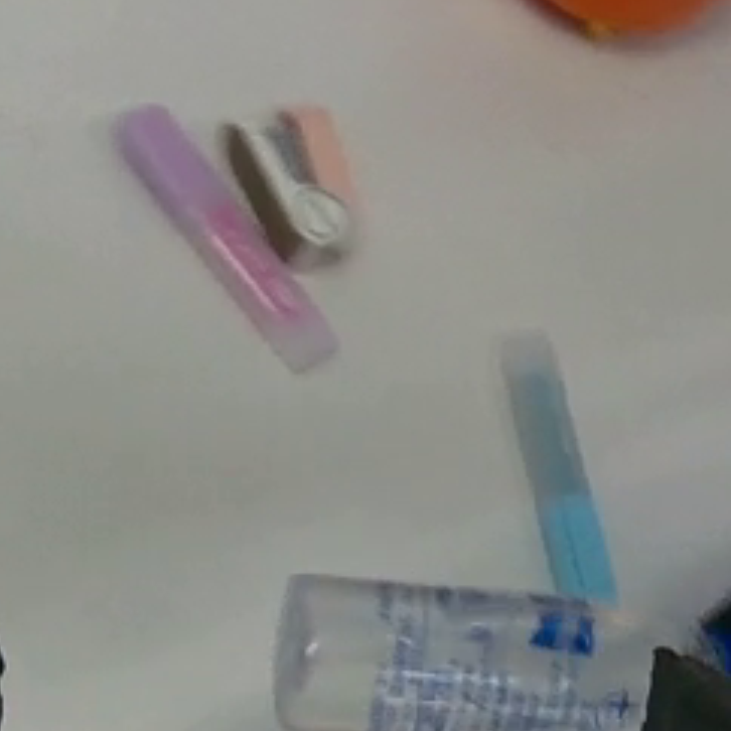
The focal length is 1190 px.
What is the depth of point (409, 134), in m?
0.514
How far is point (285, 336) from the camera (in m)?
0.457
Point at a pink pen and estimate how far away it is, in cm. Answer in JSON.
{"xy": [158, 146], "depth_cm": 45.0}
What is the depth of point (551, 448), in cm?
50.2
